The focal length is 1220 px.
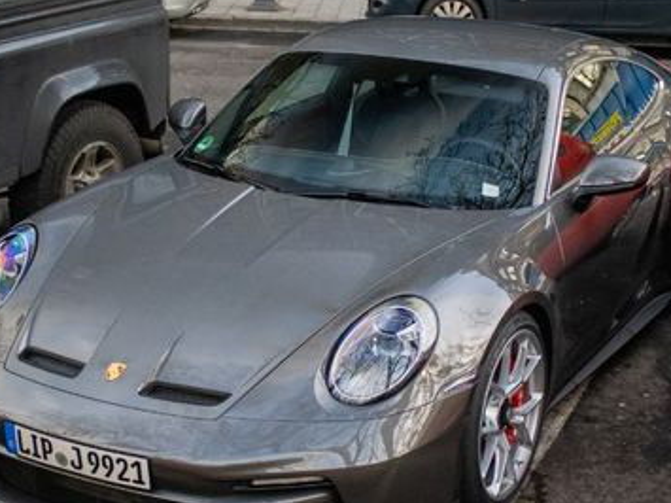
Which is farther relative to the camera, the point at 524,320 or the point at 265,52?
the point at 265,52

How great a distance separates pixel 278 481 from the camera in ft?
11.2

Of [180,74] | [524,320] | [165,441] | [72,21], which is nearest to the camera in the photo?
[165,441]

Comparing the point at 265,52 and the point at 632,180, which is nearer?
the point at 632,180

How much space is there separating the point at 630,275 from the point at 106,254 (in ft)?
7.23

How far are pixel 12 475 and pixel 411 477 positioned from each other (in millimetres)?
1240

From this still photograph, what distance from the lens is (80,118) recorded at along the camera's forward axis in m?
6.44

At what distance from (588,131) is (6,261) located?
2.33m

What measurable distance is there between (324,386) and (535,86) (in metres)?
1.79

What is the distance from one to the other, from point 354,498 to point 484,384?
0.60 meters

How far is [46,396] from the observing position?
3642 mm

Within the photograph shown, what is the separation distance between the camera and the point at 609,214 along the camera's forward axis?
4811 mm

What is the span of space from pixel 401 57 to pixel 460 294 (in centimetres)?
145

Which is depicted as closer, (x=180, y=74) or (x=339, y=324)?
(x=339, y=324)

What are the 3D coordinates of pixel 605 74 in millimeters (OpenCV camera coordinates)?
(1175, -768, 5279)

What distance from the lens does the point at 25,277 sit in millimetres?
4140

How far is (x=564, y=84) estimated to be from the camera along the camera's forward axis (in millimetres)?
4825

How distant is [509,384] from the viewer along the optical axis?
4.07 meters

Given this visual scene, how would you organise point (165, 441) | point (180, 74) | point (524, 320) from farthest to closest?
1. point (180, 74)
2. point (524, 320)
3. point (165, 441)

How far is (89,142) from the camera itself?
652 centimetres

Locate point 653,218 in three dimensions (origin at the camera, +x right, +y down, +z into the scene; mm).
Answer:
(1374, -143, 5253)

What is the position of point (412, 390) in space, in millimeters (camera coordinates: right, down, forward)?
(228, 409, 3591)

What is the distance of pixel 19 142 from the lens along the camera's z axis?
607 cm
